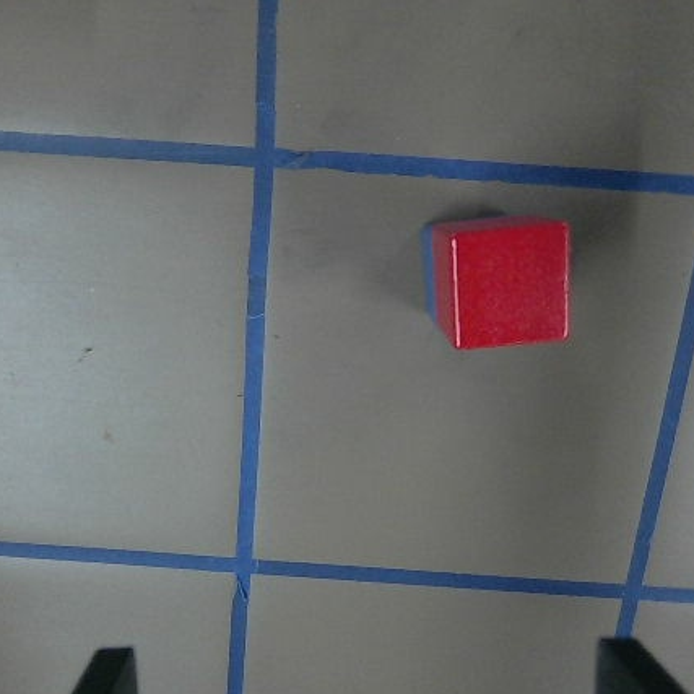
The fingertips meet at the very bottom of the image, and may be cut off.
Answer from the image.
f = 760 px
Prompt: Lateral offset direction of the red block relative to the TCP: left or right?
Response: Right

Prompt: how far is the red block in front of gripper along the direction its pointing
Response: 7.3 in

